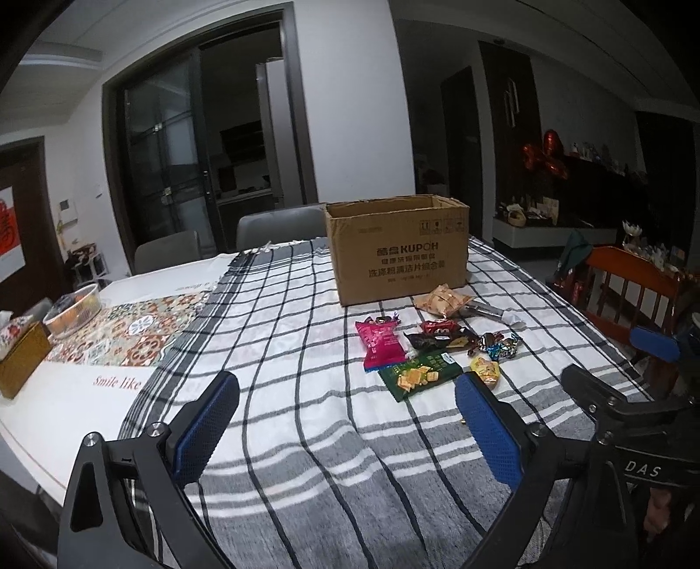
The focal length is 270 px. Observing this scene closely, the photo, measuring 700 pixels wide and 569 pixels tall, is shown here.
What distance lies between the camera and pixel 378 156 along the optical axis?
1413 millimetres

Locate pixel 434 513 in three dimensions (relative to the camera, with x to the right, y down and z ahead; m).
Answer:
(0.068, 0.167, 0.151)

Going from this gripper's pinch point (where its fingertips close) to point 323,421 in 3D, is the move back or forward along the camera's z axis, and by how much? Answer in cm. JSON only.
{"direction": "forward", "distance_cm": 12.2}

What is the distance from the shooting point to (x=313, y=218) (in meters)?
0.895

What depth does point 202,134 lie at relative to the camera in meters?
1.314

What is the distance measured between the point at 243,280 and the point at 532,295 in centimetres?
62.7

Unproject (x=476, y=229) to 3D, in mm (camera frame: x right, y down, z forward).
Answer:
(1522, -807, 2830)

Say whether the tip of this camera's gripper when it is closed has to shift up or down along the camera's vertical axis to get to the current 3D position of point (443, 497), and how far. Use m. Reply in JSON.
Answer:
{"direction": "down", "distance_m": 0.125}

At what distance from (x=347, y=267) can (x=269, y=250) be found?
49.3 cm

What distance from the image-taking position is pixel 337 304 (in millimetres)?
460

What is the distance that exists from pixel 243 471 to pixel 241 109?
4.003 metres

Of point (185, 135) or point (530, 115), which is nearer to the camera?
point (185, 135)

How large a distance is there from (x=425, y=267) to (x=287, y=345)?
251mm

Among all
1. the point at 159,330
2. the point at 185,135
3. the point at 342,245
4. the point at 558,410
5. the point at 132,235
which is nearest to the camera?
the point at 558,410

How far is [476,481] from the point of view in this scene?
0.167 m

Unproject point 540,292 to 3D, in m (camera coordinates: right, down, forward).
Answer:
(0.363, -0.011, 0.410)

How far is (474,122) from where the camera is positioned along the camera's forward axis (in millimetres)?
2228

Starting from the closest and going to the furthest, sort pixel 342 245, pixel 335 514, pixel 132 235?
pixel 335 514, pixel 342 245, pixel 132 235

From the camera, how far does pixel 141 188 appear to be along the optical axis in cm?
143.6

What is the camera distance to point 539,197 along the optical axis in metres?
2.123

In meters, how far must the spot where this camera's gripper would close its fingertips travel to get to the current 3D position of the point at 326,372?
0.196

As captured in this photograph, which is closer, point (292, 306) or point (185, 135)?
point (292, 306)

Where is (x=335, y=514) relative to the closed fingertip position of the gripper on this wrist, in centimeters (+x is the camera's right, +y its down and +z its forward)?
(-0.9, 13.5, 3.1)

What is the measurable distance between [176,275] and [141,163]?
1.432 metres

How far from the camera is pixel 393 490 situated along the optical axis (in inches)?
6.92

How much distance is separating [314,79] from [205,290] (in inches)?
53.82

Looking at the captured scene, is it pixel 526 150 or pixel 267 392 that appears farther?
pixel 526 150
